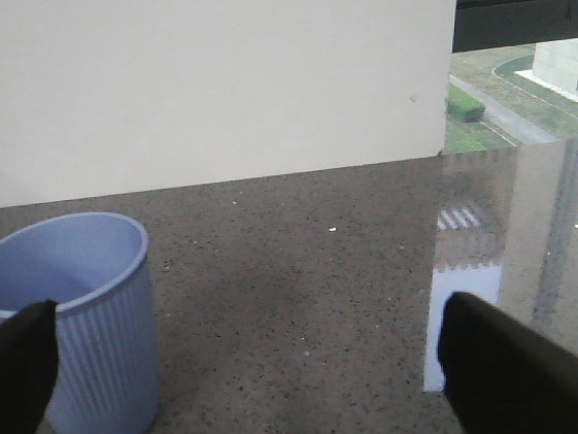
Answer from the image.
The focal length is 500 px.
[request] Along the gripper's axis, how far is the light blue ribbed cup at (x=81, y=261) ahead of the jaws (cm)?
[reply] approx. 15.4 centimetres
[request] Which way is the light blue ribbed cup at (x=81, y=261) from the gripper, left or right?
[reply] left
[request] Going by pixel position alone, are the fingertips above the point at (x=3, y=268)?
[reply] no
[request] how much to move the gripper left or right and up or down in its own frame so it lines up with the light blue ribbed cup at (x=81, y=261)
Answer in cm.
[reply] 9.3 centimetres left, then 6.2 centimetres down
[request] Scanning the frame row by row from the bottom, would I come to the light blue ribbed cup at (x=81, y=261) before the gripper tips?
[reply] no
